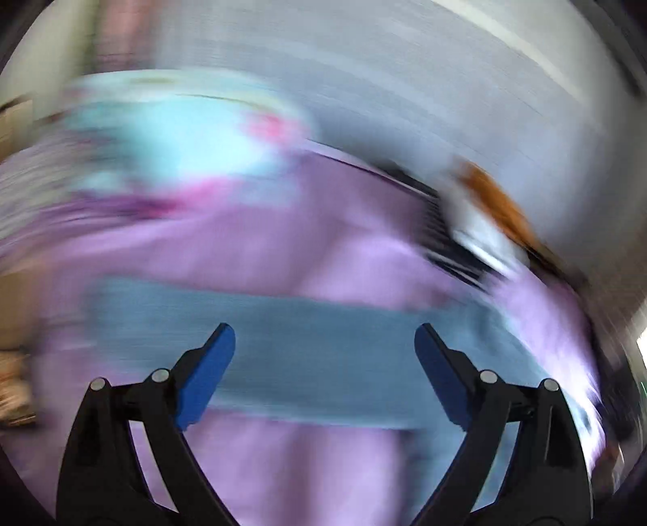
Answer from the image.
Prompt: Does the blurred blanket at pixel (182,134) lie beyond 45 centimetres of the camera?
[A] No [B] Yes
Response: A

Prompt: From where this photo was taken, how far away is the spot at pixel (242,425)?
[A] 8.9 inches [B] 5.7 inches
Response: B

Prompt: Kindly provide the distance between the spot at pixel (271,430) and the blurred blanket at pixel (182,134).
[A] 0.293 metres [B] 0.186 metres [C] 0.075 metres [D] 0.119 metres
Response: A

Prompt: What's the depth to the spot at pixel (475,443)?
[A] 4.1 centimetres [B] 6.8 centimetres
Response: A

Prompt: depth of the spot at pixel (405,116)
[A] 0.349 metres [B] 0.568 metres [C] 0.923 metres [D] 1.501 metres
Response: B

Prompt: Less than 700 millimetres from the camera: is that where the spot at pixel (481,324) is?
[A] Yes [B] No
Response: A

